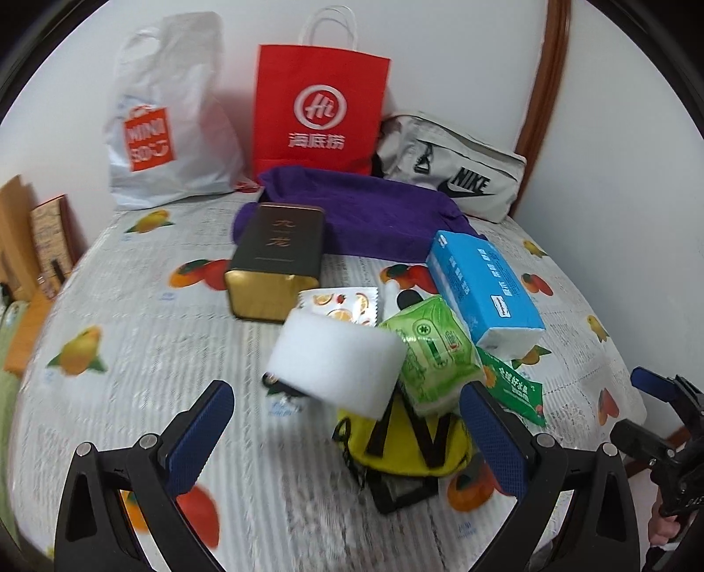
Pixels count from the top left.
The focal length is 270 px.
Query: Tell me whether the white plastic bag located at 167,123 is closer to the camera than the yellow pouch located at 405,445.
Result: no
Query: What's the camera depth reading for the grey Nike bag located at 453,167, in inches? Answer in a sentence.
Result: The camera is 18 inches from the grey Nike bag located at 453,167.
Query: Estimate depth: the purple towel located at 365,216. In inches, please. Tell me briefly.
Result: 16 inches, roughly.
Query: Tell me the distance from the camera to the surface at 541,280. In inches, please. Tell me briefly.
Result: The camera is 16 inches from the surface at 541,280.
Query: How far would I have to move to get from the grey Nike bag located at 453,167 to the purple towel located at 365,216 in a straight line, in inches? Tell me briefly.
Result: About 9 inches, straight-line.
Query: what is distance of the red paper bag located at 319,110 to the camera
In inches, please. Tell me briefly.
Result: About 15 inches.
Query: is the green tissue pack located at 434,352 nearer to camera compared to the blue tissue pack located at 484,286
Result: yes
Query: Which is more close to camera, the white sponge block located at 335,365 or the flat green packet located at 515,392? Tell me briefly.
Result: The white sponge block, by the look of it.
